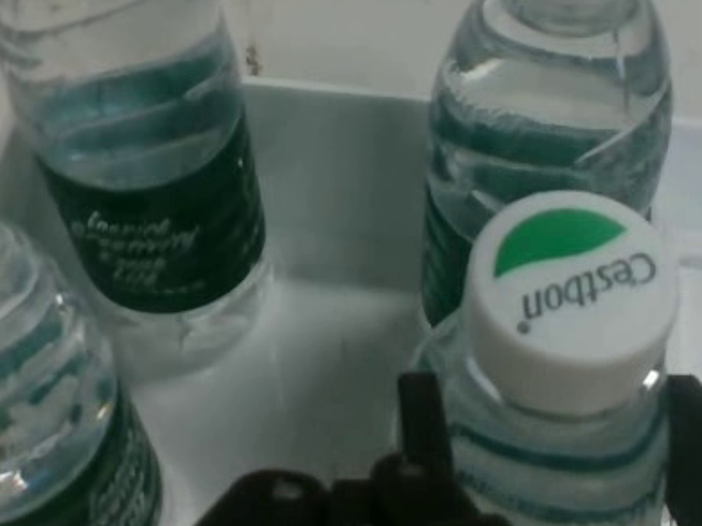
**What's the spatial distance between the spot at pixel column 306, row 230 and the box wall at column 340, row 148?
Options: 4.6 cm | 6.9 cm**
4.6 cm

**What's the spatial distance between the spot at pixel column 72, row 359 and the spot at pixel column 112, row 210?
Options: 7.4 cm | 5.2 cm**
7.4 cm

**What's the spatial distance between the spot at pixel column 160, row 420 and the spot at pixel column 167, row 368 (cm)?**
1.8 cm.

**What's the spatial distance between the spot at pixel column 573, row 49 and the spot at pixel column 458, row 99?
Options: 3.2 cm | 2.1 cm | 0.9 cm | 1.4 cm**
3.2 cm

